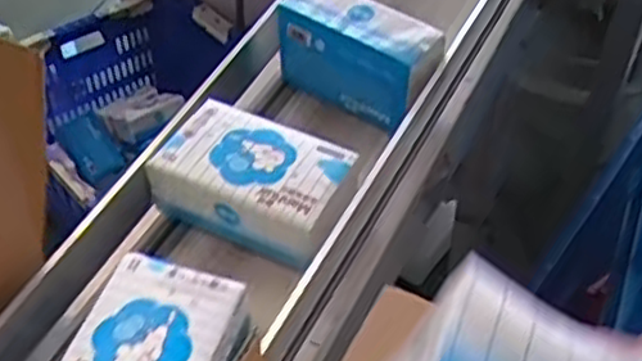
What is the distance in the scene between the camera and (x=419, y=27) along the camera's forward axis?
27.03 inches

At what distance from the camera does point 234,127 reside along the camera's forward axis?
2.135ft

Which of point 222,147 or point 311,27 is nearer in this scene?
point 222,147

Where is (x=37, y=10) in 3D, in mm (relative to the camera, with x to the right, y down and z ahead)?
(-661, -396, 1980)

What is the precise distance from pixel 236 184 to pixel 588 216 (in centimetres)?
57.1

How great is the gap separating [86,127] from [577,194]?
84.9 centimetres

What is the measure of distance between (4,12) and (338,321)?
5.472 feet

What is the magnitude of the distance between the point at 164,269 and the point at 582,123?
28.02 inches

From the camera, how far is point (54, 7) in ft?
6.473

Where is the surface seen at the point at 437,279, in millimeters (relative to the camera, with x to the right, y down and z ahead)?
(143, 121, 1046)

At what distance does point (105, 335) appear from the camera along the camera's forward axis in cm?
52.4

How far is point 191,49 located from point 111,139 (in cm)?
21.8

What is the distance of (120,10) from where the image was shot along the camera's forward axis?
5.040ft

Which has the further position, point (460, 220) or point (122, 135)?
point (122, 135)

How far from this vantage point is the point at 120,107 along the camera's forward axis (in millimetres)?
1544

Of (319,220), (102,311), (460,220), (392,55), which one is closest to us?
(102,311)

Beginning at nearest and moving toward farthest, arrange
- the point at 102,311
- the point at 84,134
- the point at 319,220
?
the point at 102,311 < the point at 319,220 < the point at 84,134

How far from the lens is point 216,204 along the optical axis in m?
0.619

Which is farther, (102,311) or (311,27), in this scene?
(311,27)

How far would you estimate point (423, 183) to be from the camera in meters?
0.660

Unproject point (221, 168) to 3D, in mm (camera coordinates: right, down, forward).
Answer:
(-73, -8, 622)

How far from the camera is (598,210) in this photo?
3.346 ft

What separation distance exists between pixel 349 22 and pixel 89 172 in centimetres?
94.7
